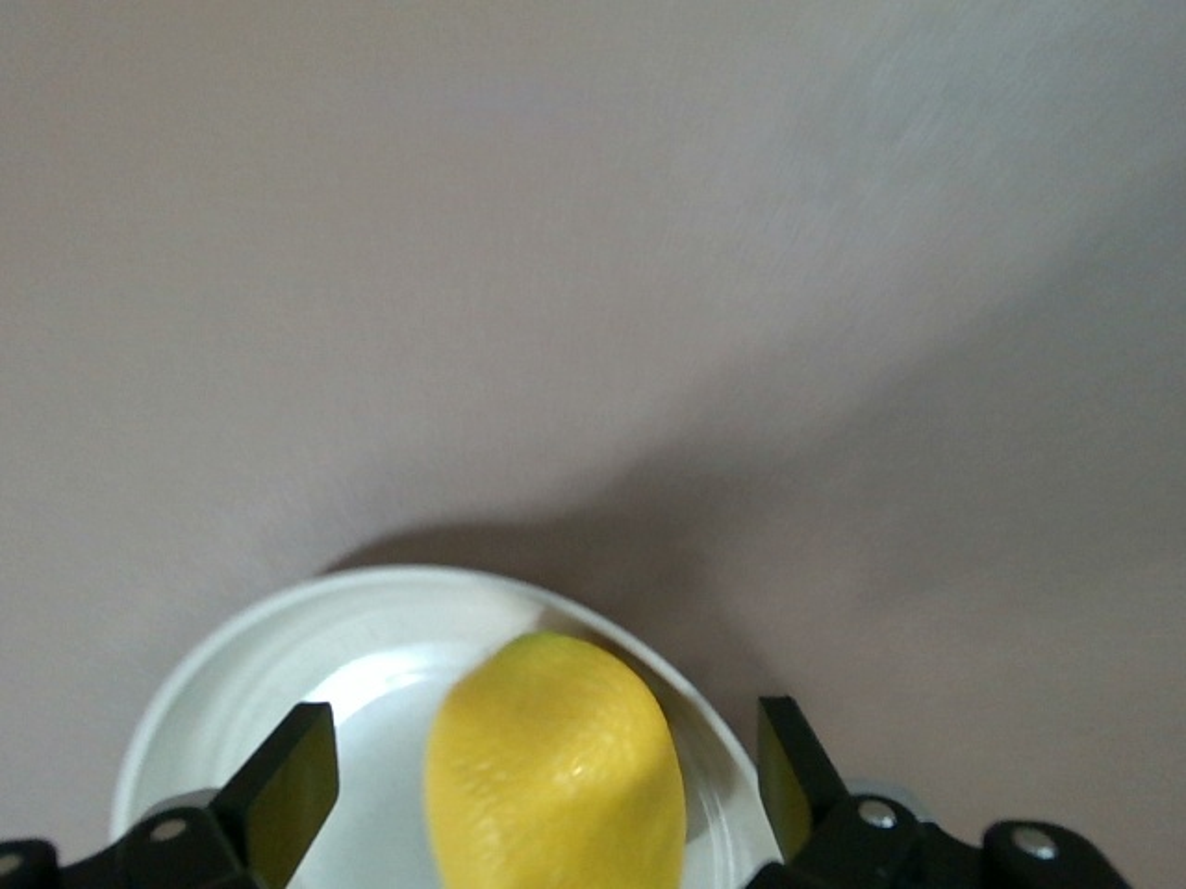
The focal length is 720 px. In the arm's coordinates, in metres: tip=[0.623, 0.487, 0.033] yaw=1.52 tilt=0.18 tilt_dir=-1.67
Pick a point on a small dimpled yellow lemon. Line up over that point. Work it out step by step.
Small dimpled yellow lemon: at (551, 762)
Going straight down, the gripper lands at: (550, 708)
Offset right in the image ≈ 0.004 m
Offset up in the image ≈ -0.002 m
Image right, in the arm's axes = (cos(yaw), sin(yaw)) = (cos(1.52), sin(1.52)) = (0.051, 0.999)
Image up, in the arm's axes = (-sin(yaw), cos(yaw)) = (-0.999, 0.051)
Move = offset right × image right + offset up × image up = 0.004 × (0.051, 0.999) + (-0.002) × (-0.999, 0.051) = (0.002, 0.004) m
New position = tip + move = (0.623, 0.487) + (0.002, 0.004) = (0.625, 0.491) m
Distance to move = √(0.002² + 0.004²) = 0.004 m
Already lined up (within 0.02 m)? 0.004 < 0.02, so yes
